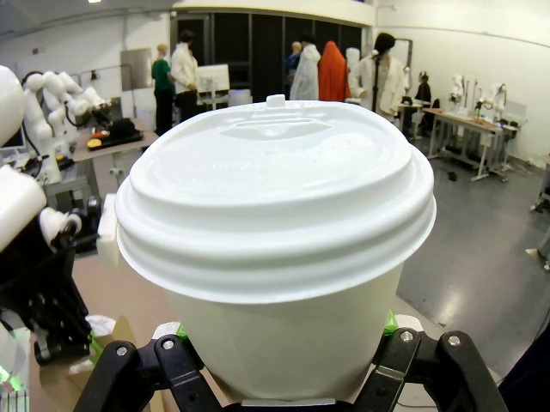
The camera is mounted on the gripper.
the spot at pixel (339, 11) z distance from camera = 599.9 cm.
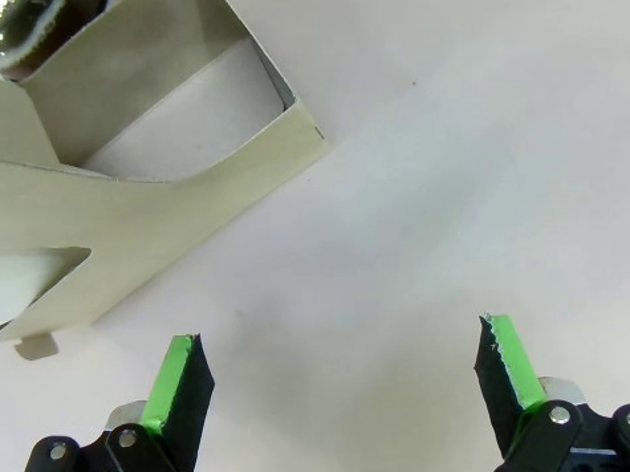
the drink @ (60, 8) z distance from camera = 19.5 cm.
